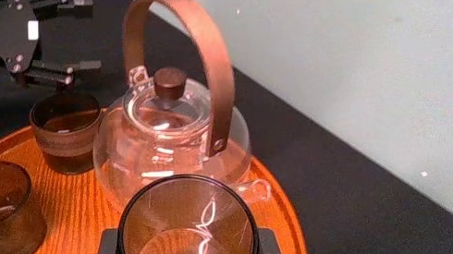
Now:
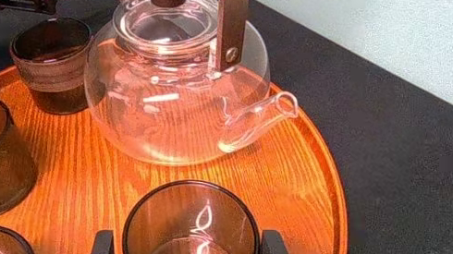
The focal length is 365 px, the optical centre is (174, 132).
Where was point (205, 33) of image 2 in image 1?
[198, 121]
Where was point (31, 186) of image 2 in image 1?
[41, 240]
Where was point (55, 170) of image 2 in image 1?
[63, 226]
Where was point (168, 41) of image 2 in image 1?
[167, 127]
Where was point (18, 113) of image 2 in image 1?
[29, 170]
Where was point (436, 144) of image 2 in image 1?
[390, 217]
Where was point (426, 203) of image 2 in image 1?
out of view
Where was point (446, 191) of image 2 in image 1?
out of view
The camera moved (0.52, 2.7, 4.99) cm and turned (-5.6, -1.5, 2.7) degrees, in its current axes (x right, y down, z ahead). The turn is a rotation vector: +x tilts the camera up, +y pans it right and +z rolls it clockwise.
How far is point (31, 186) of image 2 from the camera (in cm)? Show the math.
Same point in image 1: (41, 240)
Lens distortion: small
Corrected for the turn = (41, 240) rotated by (5.6, 1.5, -2.7) degrees = (59, 207)
Disparity in x = 59 − 31 = 28 px
Pixels from centre = 59 − 174 = -115 px
Depth = (focal length × move right − pixels from centre × move ahead) ÷ disparity = (365 × 0.52 − (-115) × 4.99) ÷ 28 = (189.8 − (-573.85)) ÷ 28 = 763.65 ÷ 28 = 27.3 cm
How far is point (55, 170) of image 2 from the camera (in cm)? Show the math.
Same point in image 1: (63, 226)
Lens distortion: small
Corrected for the turn = (63, 226) rotated by (5.6, 1.5, -2.7) degrees = (79, 193)
Disparity in x = 79 − 55 = 24 px
Pixels from centre = 79 − 174 = -95 px
Depth = (focal length × move right − pixels from centre × move ahead) ÷ disparity = (365 × 0.52 − (-95) × 4.99) ÷ 24 = (189.8 − (-474.05)) ÷ 24 = 663.85 ÷ 24 = 27.7 cm
